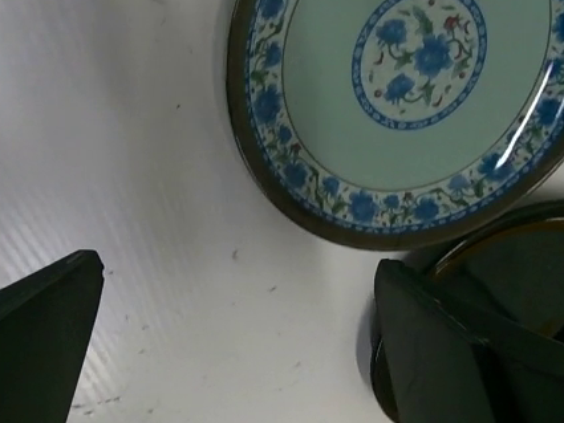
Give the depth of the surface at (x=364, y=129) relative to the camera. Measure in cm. 19.9 cm or so.
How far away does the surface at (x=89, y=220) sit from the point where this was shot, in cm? Approximately 19.1 cm.
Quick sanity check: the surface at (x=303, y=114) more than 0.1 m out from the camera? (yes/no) yes
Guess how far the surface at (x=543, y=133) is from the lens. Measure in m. I'd say 0.214 m.
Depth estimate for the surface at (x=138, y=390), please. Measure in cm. About 23.8 cm.
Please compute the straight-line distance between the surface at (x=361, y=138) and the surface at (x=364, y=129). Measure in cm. Around 0.4 cm, point to point.
